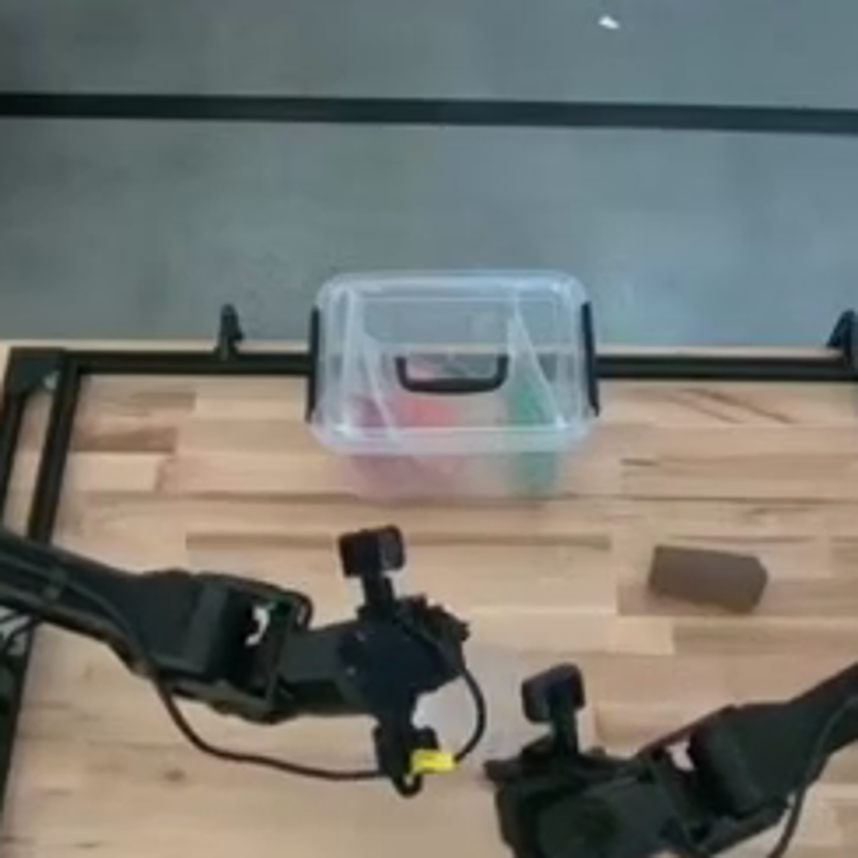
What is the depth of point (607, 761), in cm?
83.0
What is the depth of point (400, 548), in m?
0.812
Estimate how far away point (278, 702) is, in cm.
73.1
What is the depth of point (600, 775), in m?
0.815
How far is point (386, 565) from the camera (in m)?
0.806
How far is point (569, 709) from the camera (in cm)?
84.7
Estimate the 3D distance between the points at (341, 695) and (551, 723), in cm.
21.4
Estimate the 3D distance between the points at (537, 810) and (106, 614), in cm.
32.9
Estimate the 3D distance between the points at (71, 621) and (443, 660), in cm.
24.0
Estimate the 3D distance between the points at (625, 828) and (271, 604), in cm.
26.8
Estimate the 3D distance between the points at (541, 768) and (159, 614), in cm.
32.4
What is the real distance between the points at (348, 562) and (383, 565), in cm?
3.5
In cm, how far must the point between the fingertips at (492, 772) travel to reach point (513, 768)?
4.3
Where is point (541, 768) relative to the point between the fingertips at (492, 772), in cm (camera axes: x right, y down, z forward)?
3.6, -1.8, -7.3
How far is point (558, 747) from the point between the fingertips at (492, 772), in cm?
9.1
